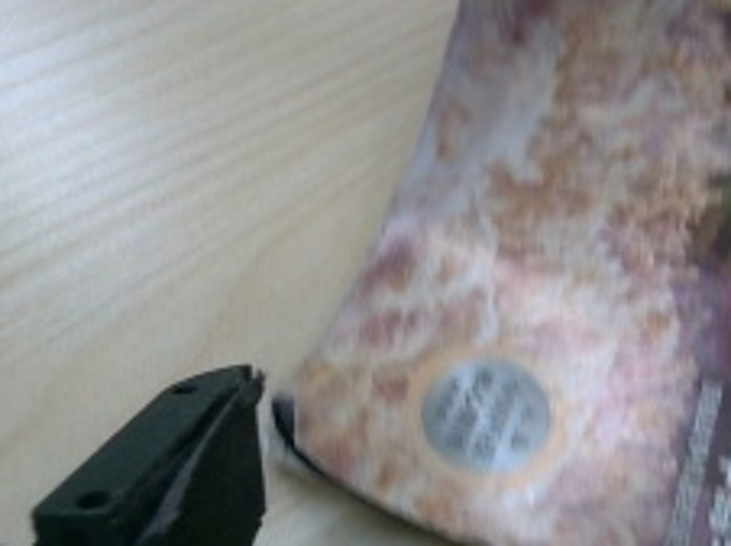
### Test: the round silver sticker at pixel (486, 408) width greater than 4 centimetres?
No.

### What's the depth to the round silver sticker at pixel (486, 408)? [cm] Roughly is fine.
About 14 centimetres.

